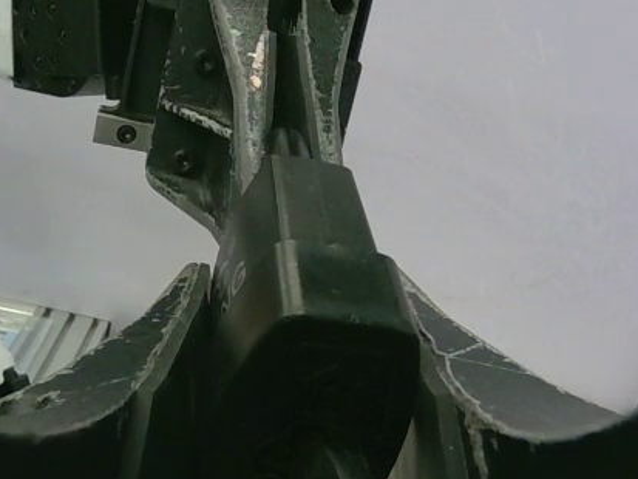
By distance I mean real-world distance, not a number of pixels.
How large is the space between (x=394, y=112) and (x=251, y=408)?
65.7cm

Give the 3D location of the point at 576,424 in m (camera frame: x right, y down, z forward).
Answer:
(0.024, 0.017, 0.064)

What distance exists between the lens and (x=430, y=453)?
0.266ft

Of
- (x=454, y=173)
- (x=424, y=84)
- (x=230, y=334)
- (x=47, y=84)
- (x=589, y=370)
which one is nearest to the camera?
(x=230, y=334)

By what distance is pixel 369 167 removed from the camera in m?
0.75

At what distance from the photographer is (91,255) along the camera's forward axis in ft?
2.62

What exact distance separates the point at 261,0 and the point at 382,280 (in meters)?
0.10

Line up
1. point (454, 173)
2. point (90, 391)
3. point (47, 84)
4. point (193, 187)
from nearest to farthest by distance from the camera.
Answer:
1. point (90, 391)
2. point (193, 187)
3. point (47, 84)
4. point (454, 173)

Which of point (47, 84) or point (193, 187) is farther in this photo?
point (47, 84)

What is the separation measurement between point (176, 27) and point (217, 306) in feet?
0.32

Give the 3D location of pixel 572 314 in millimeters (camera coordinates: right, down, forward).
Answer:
(317, 93, 849)

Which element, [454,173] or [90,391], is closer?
[90,391]

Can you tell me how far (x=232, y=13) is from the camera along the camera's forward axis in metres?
0.16

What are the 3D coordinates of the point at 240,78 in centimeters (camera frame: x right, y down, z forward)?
(-1.8, -3.7, 15.2)

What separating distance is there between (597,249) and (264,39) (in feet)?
2.42

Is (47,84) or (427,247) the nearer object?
(47,84)

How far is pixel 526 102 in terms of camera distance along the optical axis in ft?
2.37

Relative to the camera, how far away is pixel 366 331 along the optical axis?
90mm

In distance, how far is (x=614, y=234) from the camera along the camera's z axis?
2.617ft

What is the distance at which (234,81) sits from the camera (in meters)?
0.15

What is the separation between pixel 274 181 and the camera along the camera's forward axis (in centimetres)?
12.2

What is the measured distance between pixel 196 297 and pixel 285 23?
87mm

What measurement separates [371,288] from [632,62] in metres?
0.71
